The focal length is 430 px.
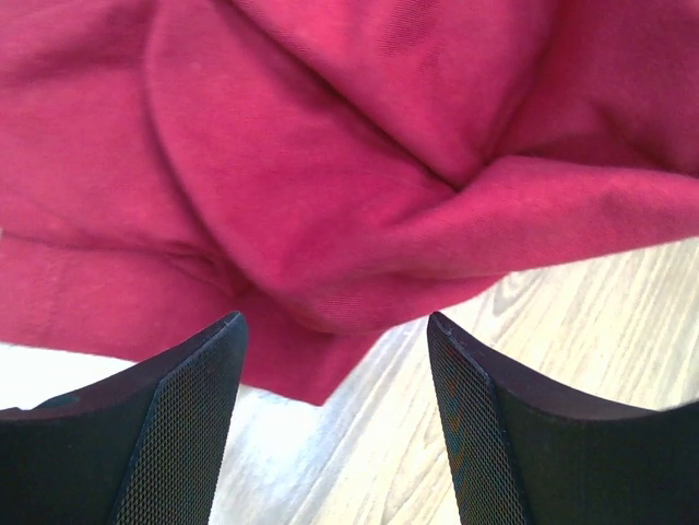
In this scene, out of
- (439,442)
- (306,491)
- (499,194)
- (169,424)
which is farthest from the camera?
(439,442)

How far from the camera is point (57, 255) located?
0.538ft

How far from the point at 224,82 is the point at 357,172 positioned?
0.195 ft

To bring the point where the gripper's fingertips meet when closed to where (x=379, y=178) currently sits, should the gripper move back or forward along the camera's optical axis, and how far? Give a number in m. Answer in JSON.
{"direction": "forward", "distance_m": 0.021}

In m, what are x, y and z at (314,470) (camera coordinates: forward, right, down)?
(0.204, -0.018, 0.097)

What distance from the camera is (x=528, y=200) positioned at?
129mm

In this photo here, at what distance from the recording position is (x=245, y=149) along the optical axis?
159 mm

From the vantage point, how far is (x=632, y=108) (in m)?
0.154

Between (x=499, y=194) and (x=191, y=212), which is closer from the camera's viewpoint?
(x=499, y=194)

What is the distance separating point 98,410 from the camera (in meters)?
0.067

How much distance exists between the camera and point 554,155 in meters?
0.179

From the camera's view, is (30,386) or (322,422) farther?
(322,422)

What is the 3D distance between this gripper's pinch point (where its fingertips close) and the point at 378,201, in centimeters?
4.6

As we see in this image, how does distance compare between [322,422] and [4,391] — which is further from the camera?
[322,422]

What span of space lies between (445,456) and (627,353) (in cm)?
14.4

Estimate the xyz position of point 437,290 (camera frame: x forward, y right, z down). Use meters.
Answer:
(0.161, 0.032, 0.008)

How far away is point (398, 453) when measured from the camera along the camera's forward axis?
8.64 inches

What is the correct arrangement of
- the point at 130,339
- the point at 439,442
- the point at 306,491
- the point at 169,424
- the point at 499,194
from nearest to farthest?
the point at 169,424 < the point at 499,194 < the point at 130,339 < the point at 306,491 < the point at 439,442

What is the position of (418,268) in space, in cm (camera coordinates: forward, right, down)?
(13.6, 2.1, 0.0)

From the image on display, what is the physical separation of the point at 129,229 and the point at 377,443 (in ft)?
0.498

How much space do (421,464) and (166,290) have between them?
15.5cm

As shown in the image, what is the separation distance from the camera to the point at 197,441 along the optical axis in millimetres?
103

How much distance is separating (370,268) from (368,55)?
3.08 inches

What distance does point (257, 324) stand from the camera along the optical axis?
0.187 metres

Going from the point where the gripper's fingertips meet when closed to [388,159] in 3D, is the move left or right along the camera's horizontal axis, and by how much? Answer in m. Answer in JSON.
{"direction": "right", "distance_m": 0.021}

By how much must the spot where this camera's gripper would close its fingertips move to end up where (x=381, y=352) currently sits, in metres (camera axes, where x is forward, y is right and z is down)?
(0.067, 0.021, 0.024)

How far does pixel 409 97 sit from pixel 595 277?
18.1 cm
